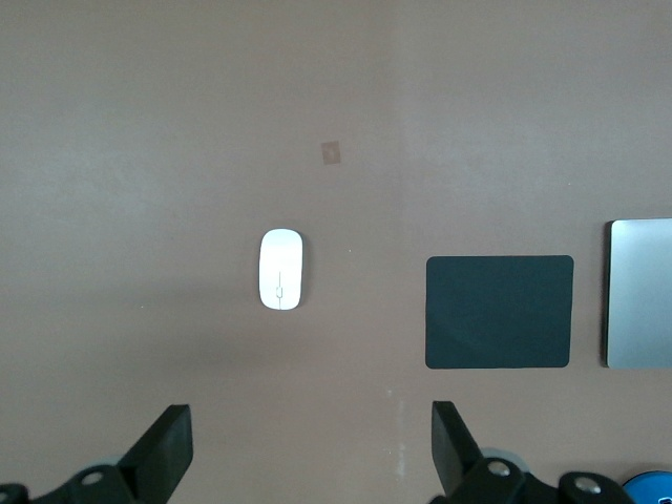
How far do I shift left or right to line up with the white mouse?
Left 71 millimetres

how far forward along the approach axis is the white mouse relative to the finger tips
401 millimetres

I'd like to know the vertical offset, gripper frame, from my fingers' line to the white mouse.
Up 9 millimetres

